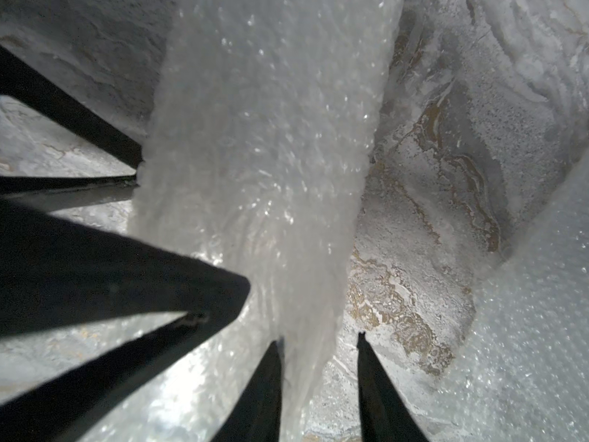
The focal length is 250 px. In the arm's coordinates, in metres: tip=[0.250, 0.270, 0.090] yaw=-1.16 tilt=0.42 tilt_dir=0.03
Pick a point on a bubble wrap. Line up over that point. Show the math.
Bubble wrap: at (570, 362)
Where the gripper would land: (307, 284)
Error right in the image ~ 0.231 m
Error up in the image ~ -0.074 m
Image right, in the arm's axes = (cos(yaw), sin(yaw)) = (cos(-1.16), sin(-1.16)) = (0.399, -0.917)
Image up, in the arm's axes = (-sin(yaw), cos(yaw)) = (0.917, 0.399)
Move = error right * image right + error up * image up = 0.231 * (0.399, -0.917) + (-0.074) * (0.917, 0.399) = (0.024, -0.241) m
Goal = tip + move = (0.250, 0.270) + (0.024, -0.241) = (0.274, 0.029) m
Distance to move = sqrt(0.024**2 + (-0.241)**2) = 0.242 m
Lined up to begin with (within 0.02 m)? 0.242 >= 0.02, so no
